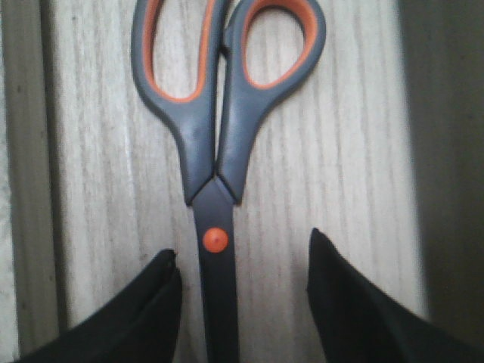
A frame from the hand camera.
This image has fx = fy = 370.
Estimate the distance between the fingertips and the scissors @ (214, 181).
The distance separating the scissors @ (214, 181) from the fingertips is 4.7 cm.

